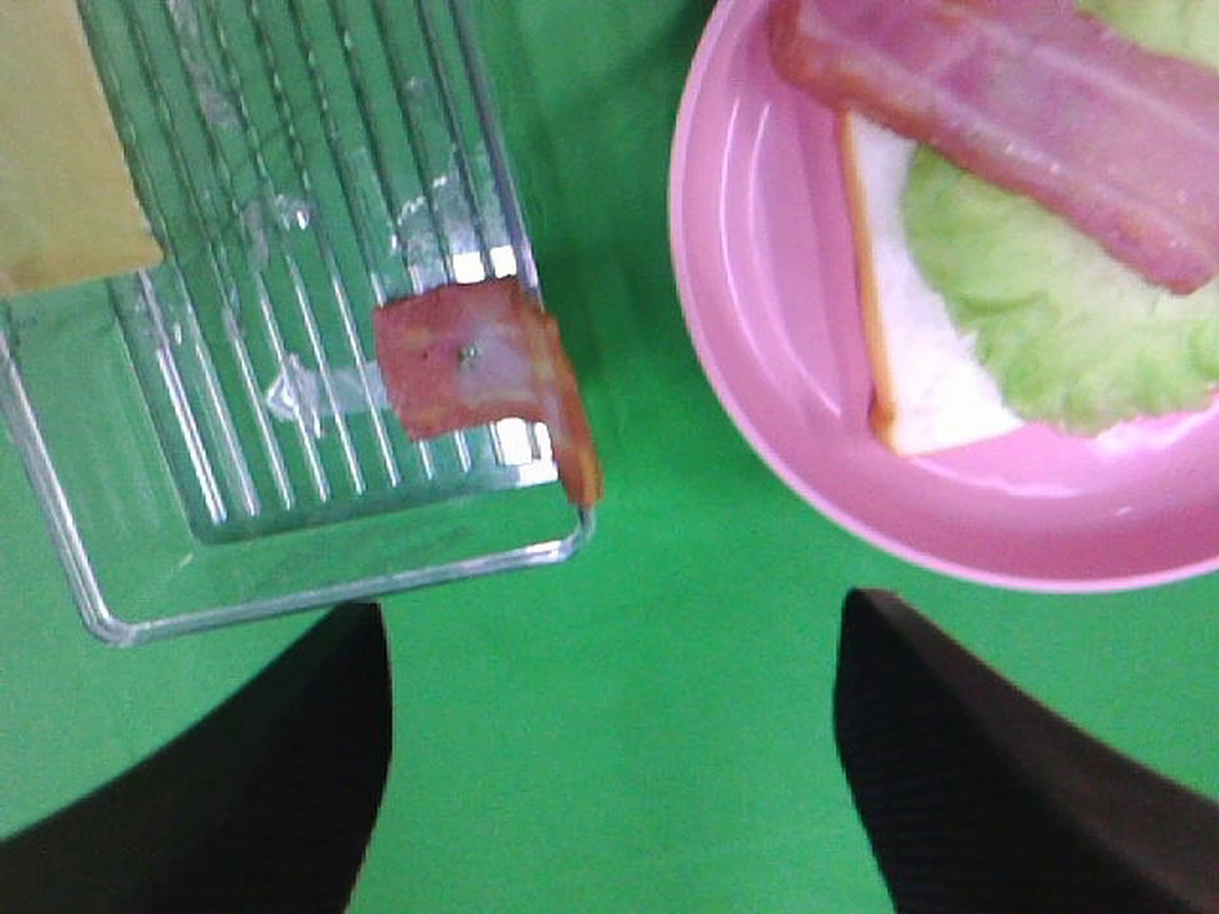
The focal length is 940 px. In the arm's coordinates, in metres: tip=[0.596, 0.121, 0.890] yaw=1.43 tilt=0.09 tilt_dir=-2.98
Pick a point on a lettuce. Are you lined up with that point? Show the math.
Lettuce: at (1090, 347)
Spot straight below the gripper: (611, 376)
Error right in the image ≈ 0.121 m
Error up in the image ≈ 0.016 m
Image right, in the arm's axes = (cos(yaw), sin(yaw)) = (cos(1.43), sin(1.43)) = (0.140, 0.990)
Image up, in the arm's axes = (-sin(yaw), cos(yaw)) = (-0.990, 0.140)
Move = error right × image right + error up × image up = 0.121 × (0.140, 0.990) + 0.016 × (-0.990, 0.140) = (0.001, 0.122) m
Target = tip + move = (0.596, 0.121) + (0.001, 0.122) = (0.597, 0.243) m
Length of the move = √(0.001² + 0.122²) = 0.122 m
Lined up (within 0.02 m)? 0.122 ≥ 0.02, so no
